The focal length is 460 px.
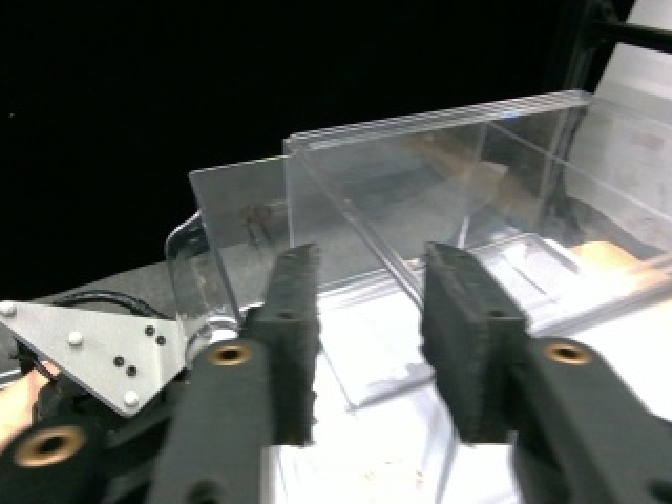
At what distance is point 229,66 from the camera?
109.0 cm

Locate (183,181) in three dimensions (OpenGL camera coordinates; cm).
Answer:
(-40.8, 18.9, -122.0)

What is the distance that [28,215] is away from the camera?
3.682ft

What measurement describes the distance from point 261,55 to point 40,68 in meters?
0.476

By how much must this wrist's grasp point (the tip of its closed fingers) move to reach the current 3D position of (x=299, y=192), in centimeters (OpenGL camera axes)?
(-2.7, 3.6, -11.6)

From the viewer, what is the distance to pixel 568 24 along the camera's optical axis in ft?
3.933

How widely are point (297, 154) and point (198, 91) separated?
99.7 cm

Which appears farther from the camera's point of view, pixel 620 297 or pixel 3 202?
pixel 3 202

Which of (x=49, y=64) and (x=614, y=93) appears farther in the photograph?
(x=614, y=93)

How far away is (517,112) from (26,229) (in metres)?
1.253

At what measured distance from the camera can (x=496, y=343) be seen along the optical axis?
0.251ft

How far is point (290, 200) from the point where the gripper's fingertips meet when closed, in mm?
128

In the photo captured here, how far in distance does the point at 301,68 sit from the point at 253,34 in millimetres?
147

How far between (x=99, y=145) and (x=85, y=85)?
14.4 cm

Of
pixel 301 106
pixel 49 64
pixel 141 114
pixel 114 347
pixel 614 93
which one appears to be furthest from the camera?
pixel 614 93

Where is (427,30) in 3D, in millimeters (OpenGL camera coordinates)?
(245, 596, -1222)

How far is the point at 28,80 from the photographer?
957 mm

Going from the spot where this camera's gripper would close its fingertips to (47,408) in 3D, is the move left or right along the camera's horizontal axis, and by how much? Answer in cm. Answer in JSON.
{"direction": "left", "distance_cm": 15.2}

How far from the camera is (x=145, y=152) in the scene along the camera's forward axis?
44.66 inches

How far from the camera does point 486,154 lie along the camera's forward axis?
26.1 centimetres

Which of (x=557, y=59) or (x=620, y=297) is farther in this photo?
(x=557, y=59)

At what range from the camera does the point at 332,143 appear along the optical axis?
22.2 cm

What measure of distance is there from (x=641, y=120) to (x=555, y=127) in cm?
4.2

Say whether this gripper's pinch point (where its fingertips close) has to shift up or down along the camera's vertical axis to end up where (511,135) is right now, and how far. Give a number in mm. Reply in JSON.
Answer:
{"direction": "up", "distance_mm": 73}

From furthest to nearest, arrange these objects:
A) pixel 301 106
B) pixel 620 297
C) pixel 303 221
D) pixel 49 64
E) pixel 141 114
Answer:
1. pixel 301 106
2. pixel 141 114
3. pixel 49 64
4. pixel 303 221
5. pixel 620 297

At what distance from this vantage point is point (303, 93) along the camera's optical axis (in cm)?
119.7

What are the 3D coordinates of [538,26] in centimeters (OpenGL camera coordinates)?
(59.2, 66.1, -132.9)
